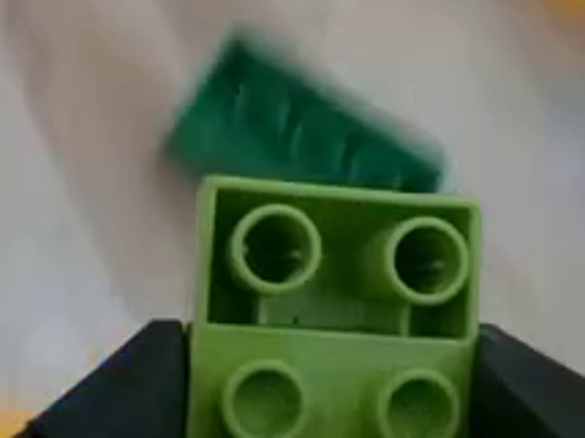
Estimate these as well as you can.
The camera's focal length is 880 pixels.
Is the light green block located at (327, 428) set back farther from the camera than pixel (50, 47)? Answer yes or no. No
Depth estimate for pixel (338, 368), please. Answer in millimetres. About 96 mm.
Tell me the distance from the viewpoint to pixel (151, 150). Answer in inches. Estimated at 8.6 in.
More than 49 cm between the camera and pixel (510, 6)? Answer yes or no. No
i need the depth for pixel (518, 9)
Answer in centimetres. 30.1 cm from the camera.
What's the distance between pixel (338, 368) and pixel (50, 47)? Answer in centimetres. 15.1 cm
